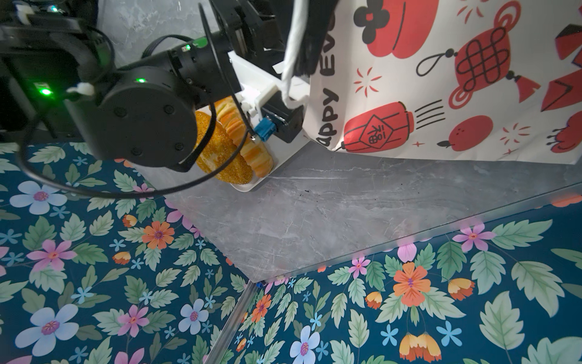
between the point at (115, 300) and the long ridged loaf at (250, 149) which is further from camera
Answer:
point at (115, 300)
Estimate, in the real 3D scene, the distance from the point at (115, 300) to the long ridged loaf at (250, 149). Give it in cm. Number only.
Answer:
54.5
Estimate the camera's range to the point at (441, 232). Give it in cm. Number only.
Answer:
41.0
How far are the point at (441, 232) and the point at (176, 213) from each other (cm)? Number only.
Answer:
80.1
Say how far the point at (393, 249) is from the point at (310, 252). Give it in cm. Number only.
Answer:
21.1
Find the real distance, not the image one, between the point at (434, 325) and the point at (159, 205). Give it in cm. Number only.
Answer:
81.0
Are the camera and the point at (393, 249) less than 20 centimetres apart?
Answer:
no
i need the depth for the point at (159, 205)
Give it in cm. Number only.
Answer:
70.1
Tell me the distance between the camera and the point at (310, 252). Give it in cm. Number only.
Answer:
56.0
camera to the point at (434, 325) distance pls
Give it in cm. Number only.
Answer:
32.2
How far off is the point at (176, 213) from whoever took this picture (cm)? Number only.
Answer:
73.0
